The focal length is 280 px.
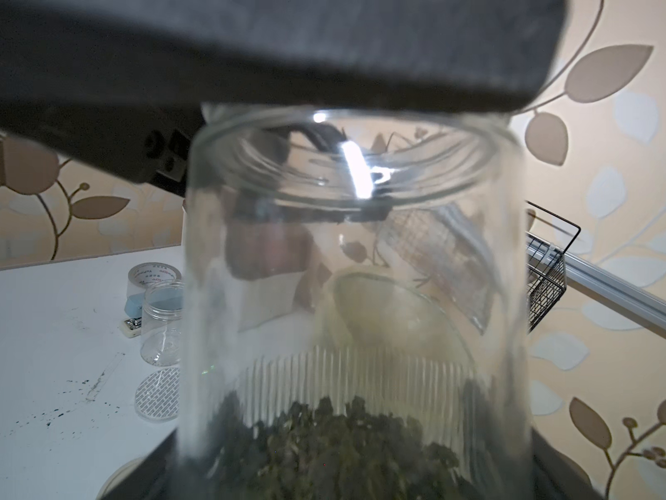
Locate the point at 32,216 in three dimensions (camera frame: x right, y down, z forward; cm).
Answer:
(-65.5, -7.0, 64.3)

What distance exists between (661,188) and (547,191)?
0.14 metres

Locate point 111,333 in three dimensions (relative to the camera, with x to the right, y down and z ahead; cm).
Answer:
(-41.3, 14.5, 54.6)

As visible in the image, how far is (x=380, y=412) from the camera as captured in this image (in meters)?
0.08

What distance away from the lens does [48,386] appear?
443 millimetres

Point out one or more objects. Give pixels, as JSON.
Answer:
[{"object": "tall clear jar", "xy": [350, 268]}, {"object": "moldy tea leaves", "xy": [329, 441]}]

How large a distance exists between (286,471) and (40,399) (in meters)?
0.56

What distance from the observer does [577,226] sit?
1.363 feet

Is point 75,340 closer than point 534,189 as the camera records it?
No

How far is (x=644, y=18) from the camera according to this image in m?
0.37

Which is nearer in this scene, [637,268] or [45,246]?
[637,268]

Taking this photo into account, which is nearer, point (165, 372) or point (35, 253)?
point (165, 372)

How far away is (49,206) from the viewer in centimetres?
65.5

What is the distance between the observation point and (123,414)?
0.44 meters

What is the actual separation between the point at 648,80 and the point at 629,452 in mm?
542

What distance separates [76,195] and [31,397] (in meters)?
0.44

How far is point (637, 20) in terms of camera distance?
14.57 inches

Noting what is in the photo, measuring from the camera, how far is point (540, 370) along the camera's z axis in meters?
0.50
